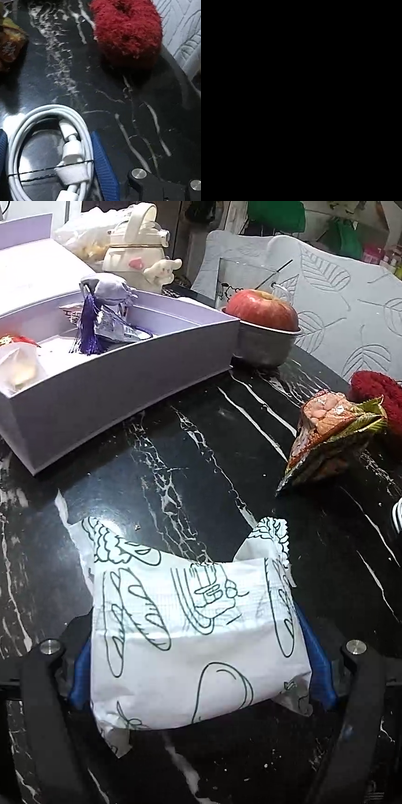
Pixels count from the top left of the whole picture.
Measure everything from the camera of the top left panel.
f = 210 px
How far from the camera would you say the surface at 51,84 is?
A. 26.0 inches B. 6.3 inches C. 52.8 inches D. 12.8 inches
B

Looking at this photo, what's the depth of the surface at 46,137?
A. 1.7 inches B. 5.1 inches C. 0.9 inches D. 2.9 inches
B

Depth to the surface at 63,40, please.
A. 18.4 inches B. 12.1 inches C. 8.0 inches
C

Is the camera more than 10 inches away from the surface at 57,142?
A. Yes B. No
B

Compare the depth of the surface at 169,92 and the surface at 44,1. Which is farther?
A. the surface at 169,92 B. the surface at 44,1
B

